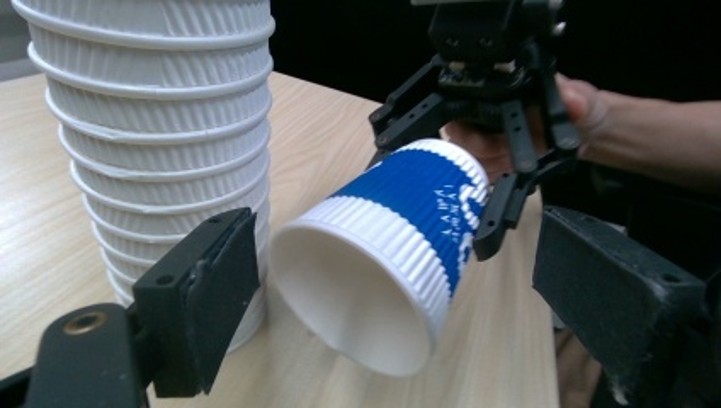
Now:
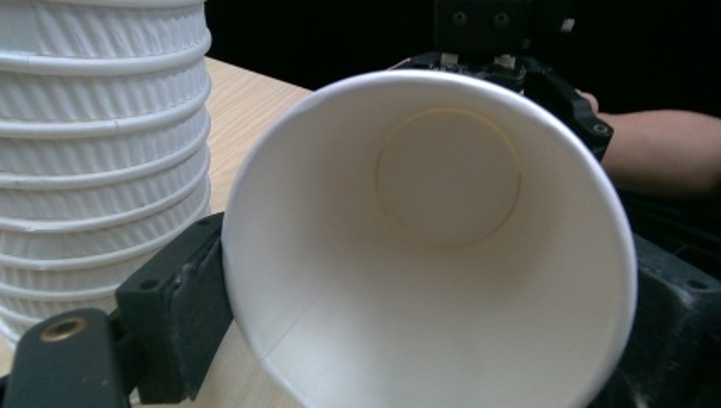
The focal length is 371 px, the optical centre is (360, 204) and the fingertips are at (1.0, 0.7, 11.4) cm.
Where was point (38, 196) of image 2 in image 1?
[152, 186]
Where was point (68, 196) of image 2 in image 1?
[172, 187]
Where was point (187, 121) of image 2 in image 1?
[254, 129]
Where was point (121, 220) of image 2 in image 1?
[206, 206]
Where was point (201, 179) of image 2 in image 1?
[263, 176]
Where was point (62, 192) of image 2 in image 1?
[167, 184]
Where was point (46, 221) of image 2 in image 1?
[156, 206]
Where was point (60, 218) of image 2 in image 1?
[165, 203]
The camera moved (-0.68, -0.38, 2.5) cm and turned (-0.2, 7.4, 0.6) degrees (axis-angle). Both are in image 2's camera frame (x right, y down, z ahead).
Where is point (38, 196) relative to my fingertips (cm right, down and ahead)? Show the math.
Same point in image 1: (152, 186)
Lens distortion: small
Corrected for the turn = (152, 186) rotated by (0.2, -7.4, -0.6) degrees = (83, 186)
Parallax in x = 83 - 38 = 45 px
Pixels from centre = 83 - 360 = -277 px
Depth = (focal length * move right - pixels from centre * move ahead) / parallax = (371 * (-0.68) - (-277) * 2.5) / 45 = (-252.28 - (-692.5)) / 45 = 440.22 / 45 = 9.8 cm
Right of the camera = (x - centre x) * depth / focal length = (38 - 360) * 9.8 / 371 = -8.5 cm
Down from the camera = (y - centre y) * depth / focal length = (196 - 204) * 9.8 / 371 = -0.2 cm
Offset = (right, down, depth) - fingertips = (-8.5, -0.2, 9.8) - (1.0, 0.7, 11.4) = (-9.5, -0.9, -1.6) cm
Between the fingers? no
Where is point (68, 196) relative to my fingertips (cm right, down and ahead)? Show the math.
Same point in image 1: (172, 187)
Lens distortion: small
Corrected for the turn = (172, 187) rotated by (0.2, -7.4, -0.6) degrees = (107, 187)
Parallax in x = 107 - 68 = 39 px
Pixels from centre = 107 - 360 = -253 px
Depth = (focal length * move right - pixels from centre * move ahead) / parallax = (371 * (-0.68) - (-253) * 2.5) / 39 = (-252.28 - (-632.5)) / 39 = 380.22 / 39 = 9.7 cm
Right of the camera = (x - centre x) * depth / focal length = (68 - 360) * 9.7 / 371 = -7.6 cm
Down from the camera = (y - centre y) * depth / focal length = (196 - 204) * 9.7 / 371 = -0.2 cm
Offset = (right, down, depth) - fingertips = (-7.6, -0.2, 9.7) - (1.0, 0.7, 11.4) = (-8.6, -0.9, -1.7) cm
Between the fingers? no
